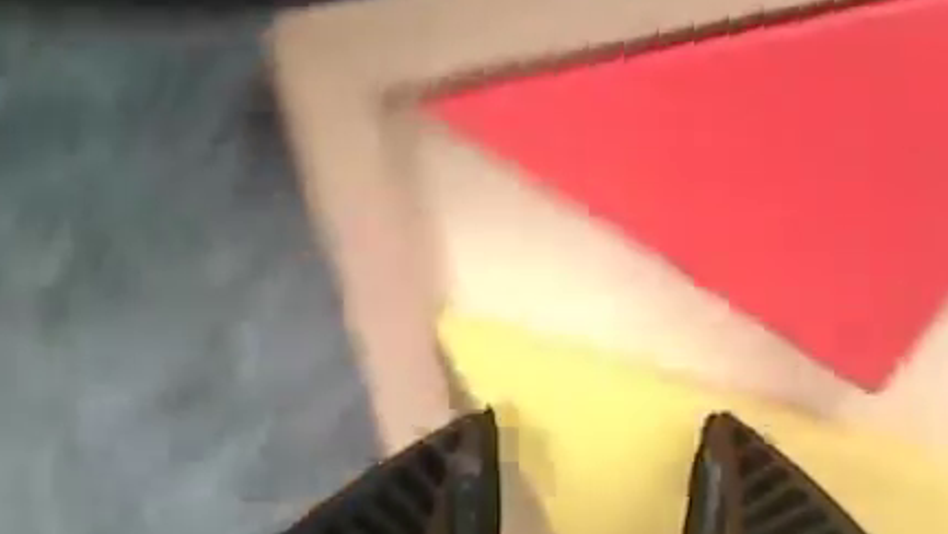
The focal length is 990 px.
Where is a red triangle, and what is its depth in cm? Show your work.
Position in the image: (839, 178)
Edges: (822, 10), (900, 359)
Apparent span = sqrt((900 - 822)^2 + (359 - 10)^2) = 358 px
Physical span: about 4.6 cm
Depth = focal length * physical span / apparent span = 990 * 4.6 / 358 = 12.7 cm
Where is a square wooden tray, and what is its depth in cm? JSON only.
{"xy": [347, 200], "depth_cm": 11.9}
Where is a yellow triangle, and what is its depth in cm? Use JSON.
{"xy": [883, 506], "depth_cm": 14.1}
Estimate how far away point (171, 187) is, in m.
0.121
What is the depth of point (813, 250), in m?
0.127
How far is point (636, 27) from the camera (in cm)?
11.6
